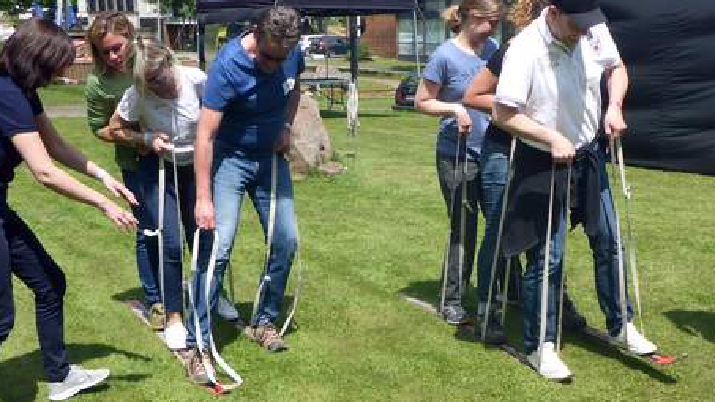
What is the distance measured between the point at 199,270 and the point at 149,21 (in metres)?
71.6

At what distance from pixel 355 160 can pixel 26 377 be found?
23.3 ft

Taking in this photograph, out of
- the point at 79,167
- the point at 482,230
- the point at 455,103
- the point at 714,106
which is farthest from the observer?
the point at 714,106

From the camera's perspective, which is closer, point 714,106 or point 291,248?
point 291,248

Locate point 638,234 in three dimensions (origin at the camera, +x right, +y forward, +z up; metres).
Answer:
(2.38, 7.34, -0.28)

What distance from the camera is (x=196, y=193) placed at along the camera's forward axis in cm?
445

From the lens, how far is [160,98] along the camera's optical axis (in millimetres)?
4514

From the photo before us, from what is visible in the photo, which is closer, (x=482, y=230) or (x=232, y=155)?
(x=232, y=155)

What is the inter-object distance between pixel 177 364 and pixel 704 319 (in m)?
3.09

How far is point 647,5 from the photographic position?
1046cm

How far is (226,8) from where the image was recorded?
1655 cm

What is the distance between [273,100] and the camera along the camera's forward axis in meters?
4.40

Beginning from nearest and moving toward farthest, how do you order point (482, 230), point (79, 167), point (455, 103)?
point (79, 167), point (455, 103), point (482, 230)

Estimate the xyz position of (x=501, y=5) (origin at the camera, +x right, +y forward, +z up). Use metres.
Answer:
(0.77, 4.62, 1.04)

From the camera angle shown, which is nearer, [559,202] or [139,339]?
[559,202]

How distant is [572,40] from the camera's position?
13.1ft

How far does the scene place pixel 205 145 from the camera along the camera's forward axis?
4.17 metres

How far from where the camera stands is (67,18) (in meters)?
46.2

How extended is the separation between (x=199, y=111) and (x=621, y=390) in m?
2.51

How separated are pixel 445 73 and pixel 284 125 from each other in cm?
100

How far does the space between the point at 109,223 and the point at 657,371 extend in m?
5.11

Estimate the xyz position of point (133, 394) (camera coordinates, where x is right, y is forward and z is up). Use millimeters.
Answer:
(-1061, 4332, -921)

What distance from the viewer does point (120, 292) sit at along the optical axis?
5.96 meters
